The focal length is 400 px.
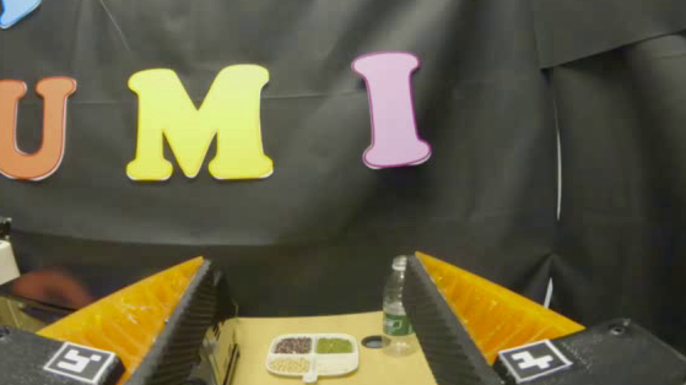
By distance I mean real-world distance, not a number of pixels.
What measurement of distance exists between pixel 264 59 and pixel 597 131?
0.824m

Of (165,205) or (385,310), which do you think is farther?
(165,205)

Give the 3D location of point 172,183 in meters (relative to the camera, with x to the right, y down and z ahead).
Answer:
(-0.395, -0.011, 0.864)

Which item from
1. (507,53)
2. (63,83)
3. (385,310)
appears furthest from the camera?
(507,53)

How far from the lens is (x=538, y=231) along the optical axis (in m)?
0.961

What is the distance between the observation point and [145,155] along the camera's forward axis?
84.8cm

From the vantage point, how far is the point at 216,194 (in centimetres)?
88.3

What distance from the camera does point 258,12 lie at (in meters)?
0.875

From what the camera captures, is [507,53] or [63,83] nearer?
[63,83]

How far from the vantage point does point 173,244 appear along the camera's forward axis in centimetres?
86.4

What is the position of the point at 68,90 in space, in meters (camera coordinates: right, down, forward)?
(-0.693, -0.258, 0.789)

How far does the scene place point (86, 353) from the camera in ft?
0.234

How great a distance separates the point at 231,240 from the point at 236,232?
0.026m

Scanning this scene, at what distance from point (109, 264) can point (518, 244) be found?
1.012 meters

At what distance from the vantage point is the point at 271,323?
825 millimetres

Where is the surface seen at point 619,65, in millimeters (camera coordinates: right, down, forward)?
(603, -258, 655)

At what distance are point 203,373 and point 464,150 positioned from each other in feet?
2.594

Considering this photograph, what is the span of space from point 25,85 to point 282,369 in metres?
0.979

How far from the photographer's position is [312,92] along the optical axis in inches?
35.54

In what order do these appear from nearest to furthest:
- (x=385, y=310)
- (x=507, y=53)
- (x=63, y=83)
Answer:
(x=385, y=310) → (x=63, y=83) → (x=507, y=53)

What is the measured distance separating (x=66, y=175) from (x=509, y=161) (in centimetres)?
111.1

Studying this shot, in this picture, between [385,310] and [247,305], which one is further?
[247,305]

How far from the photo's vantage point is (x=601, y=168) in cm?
76.6
